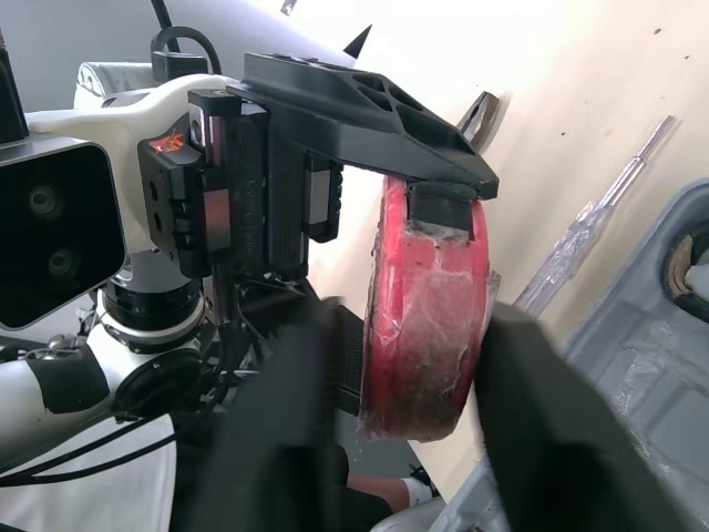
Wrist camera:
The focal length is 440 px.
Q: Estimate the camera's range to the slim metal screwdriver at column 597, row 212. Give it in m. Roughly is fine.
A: Estimated at 0.22 m.
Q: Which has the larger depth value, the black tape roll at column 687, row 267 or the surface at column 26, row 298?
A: The black tape roll at column 687, row 267 is more distant.
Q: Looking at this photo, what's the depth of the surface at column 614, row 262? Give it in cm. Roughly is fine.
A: 21 cm or so.
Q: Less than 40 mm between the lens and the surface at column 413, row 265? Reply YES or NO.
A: NO
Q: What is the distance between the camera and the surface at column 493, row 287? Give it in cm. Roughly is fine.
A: About 8 cm from the camera.
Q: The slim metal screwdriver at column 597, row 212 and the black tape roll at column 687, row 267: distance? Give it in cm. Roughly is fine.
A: Roughly 6 cm.
